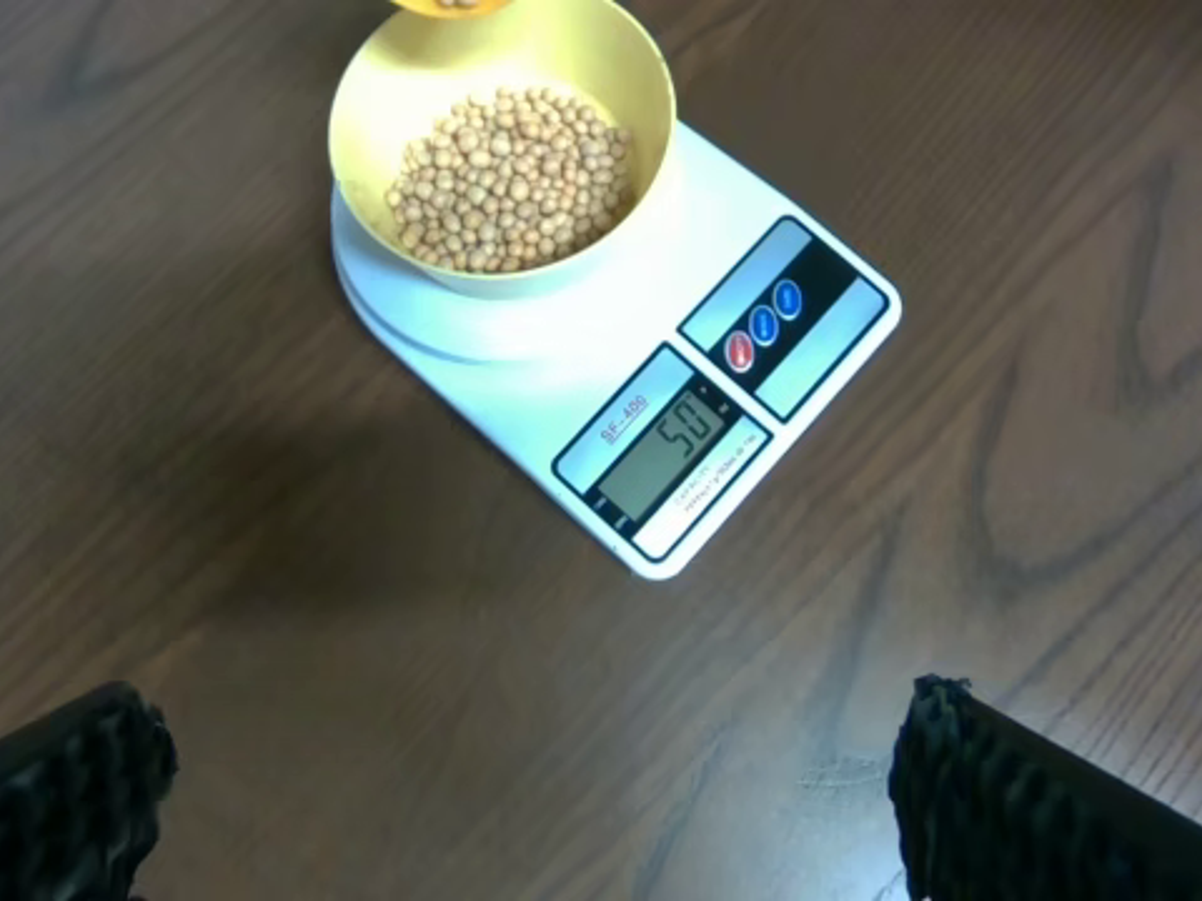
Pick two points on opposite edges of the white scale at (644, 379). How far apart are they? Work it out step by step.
True size ≈ 15.2 cm
Opposite edges: (473, 423), (717, 147)
Size in pixels = √((717 - 473)² + (423 - 147)²) = 368 px
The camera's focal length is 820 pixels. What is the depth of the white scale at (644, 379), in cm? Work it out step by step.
Distance from the camera = focal length × true size / size in pixels = 820 × 15.2 / 368 = 33.9 cm
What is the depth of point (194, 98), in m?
0.40
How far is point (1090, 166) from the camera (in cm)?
34.2
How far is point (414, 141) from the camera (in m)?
0.32
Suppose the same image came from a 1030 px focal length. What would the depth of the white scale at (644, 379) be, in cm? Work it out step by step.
Distance from the camera = focal length × true size / size in pixels = 1030 × 15.2 / 368 = 42.5 cm
